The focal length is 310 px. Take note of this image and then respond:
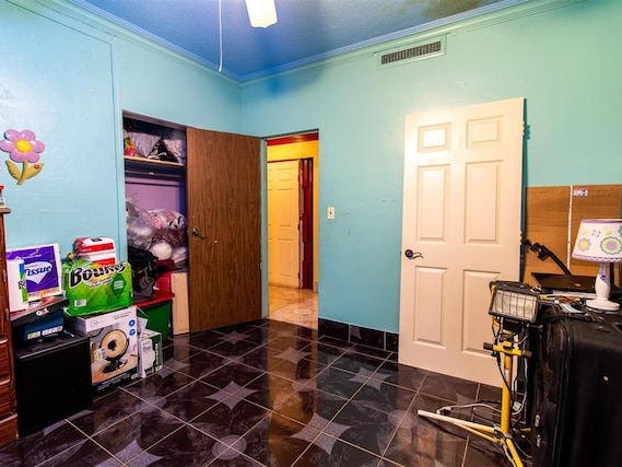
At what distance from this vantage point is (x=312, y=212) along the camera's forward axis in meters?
5.05

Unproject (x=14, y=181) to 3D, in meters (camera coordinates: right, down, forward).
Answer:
(-1.93, -0.34, 2.06)

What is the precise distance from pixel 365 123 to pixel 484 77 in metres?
0.99

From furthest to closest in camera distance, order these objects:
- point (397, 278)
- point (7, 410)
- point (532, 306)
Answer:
1. point (397, 278)
2. point (7, 410)
3. point (532, 306)

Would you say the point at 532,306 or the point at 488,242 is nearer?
the point at 532,306

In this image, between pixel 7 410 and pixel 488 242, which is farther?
pixel 488 242

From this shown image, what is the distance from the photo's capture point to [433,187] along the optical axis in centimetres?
246

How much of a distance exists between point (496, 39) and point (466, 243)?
154 cm

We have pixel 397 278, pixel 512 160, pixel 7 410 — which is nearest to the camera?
pixel 7 410

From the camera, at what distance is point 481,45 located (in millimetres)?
2364

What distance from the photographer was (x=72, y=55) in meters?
2.31

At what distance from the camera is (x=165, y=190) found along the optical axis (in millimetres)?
3428

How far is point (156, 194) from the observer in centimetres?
336

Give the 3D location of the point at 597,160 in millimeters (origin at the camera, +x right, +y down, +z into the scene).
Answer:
(1922, -492, 2049)

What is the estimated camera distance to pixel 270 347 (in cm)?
291

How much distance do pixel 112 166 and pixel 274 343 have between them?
2.09 m

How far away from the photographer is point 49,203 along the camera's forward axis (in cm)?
222

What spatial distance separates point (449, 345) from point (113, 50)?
11.7 ft

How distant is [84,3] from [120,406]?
2.84 m

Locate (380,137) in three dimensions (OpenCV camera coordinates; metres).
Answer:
(0.64, -0.87, 2.80)

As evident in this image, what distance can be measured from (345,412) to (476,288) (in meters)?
1.31

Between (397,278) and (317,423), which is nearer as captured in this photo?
(317,423)

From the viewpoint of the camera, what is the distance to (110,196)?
8.43 ft
